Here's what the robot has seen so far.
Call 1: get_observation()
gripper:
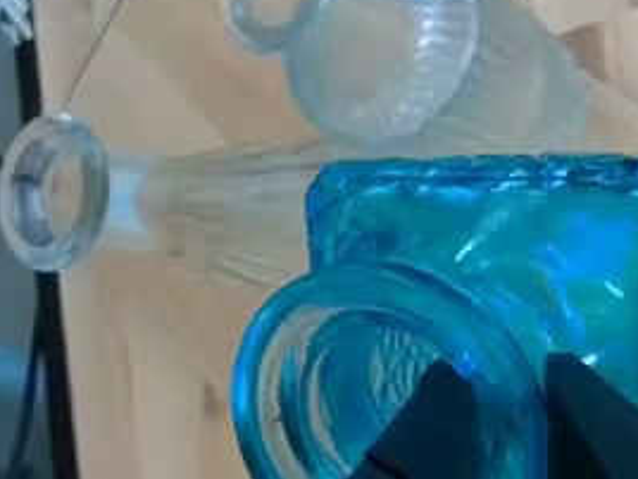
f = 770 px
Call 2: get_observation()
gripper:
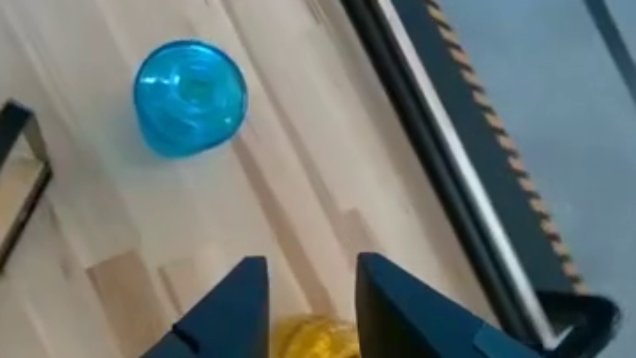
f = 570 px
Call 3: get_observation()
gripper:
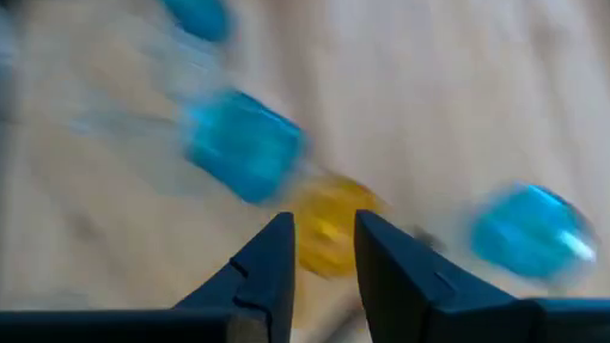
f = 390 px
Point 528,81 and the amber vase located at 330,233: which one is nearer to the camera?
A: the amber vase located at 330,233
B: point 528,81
A
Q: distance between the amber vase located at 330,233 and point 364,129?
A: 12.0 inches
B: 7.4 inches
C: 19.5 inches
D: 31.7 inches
B
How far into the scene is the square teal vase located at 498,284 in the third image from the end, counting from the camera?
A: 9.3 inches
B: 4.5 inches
B
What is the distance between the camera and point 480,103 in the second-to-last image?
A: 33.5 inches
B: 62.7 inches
B
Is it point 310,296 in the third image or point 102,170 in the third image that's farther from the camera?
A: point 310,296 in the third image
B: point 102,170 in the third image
B
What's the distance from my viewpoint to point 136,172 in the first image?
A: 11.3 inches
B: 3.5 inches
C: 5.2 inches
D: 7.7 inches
D
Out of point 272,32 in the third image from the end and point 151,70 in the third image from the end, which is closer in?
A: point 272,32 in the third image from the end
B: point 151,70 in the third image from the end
A
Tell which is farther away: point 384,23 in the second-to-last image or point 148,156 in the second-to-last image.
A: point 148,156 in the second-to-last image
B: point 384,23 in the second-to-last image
B
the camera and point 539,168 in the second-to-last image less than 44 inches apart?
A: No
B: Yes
A
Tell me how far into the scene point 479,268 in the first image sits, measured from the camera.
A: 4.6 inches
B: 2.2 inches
A
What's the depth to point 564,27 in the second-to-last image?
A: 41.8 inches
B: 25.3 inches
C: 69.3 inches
C
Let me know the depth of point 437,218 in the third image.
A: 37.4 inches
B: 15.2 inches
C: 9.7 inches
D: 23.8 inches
B
